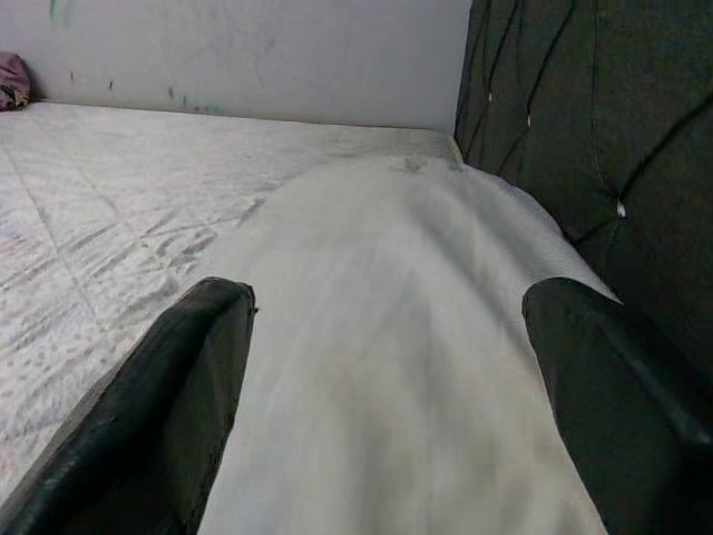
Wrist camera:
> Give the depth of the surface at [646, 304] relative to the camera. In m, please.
about 0.288 meters
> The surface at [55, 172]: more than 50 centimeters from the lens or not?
yes
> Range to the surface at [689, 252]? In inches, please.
about 10.0 inches
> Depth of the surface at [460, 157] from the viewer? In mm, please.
about 1039 millimeters
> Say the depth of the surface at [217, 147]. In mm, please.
about 1037 millimeters
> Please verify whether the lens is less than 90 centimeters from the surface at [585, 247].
yes
